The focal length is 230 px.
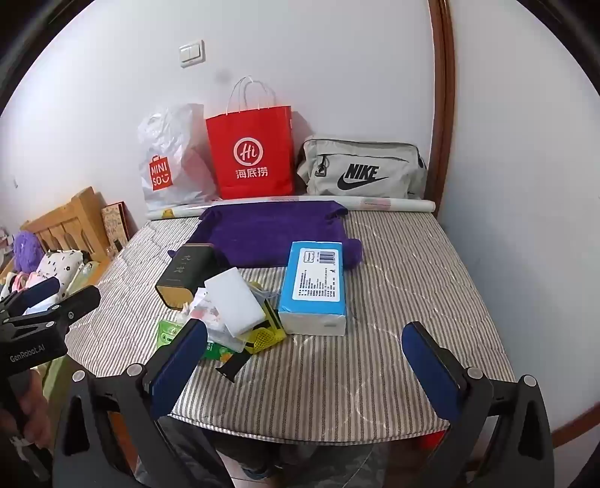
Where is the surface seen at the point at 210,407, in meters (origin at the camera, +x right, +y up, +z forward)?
(-0.123, -0.199, 0.237)

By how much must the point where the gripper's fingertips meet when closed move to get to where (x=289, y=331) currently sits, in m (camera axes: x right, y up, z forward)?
(-0.023, -0.073, 0.190)

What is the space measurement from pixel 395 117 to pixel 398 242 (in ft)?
1.423

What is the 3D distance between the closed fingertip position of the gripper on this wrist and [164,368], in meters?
0.083

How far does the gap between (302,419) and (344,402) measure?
0.055m

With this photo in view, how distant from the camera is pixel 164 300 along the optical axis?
0.352m

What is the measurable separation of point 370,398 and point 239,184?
62.5cm

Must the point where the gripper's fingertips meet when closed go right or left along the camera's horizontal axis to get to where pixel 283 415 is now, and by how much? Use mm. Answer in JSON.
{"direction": "left", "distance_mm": 27}

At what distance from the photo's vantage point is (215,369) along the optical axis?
0.919 ft

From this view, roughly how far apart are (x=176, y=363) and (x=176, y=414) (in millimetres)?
264

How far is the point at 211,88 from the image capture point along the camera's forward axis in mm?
542

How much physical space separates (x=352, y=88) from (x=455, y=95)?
1.106ft

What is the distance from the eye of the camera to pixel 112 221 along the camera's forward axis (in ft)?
2.554

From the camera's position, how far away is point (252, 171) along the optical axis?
2.027 ft

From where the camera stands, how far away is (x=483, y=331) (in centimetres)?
29.5

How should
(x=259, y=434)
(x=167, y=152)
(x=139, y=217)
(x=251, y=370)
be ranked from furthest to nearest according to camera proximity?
(x=139, y=217)
(x=167, y=152)
(x=251, y=370)
(x=259, y=434)

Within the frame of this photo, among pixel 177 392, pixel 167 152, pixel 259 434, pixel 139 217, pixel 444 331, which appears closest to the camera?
pixel 177 392

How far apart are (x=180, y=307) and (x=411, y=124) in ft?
2.660

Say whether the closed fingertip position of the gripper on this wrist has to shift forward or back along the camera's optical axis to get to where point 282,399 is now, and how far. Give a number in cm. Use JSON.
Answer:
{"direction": "forward", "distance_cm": 12.2}

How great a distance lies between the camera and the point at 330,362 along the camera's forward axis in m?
0.292

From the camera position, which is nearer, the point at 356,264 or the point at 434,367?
the point at 434,367

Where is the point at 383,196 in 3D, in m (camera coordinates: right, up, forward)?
(0.215, 0.161, 0.591)

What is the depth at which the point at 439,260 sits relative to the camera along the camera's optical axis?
0.442m

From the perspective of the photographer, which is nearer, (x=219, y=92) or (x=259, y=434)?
(x=259, y=434)

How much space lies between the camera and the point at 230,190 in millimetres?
660

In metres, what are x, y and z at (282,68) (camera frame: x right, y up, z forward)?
(-0.067, 0.553, 0.517)
